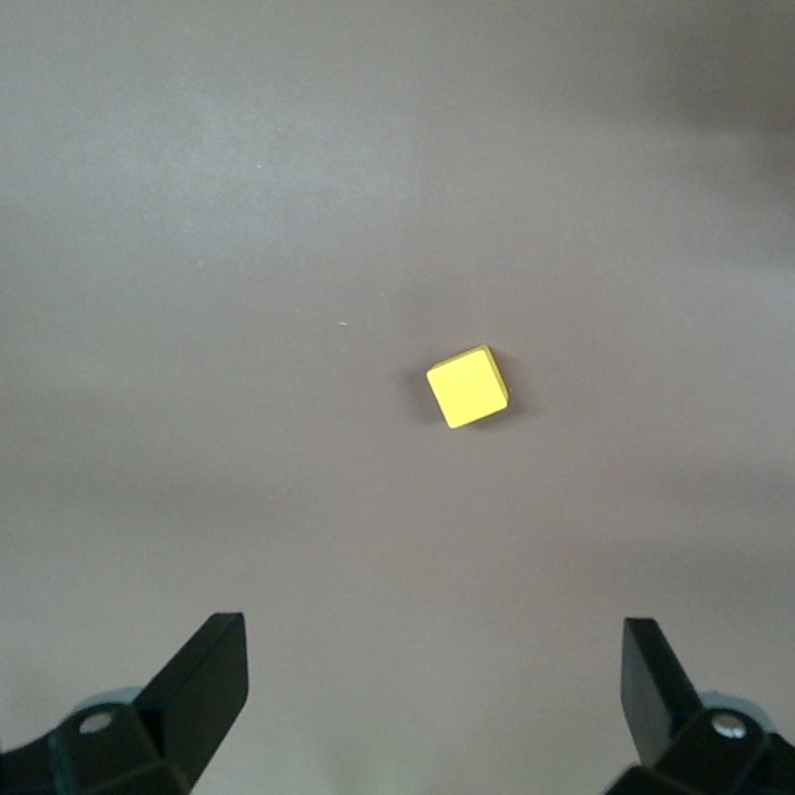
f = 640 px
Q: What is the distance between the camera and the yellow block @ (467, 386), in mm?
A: 498
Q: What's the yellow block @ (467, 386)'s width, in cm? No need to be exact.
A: 5
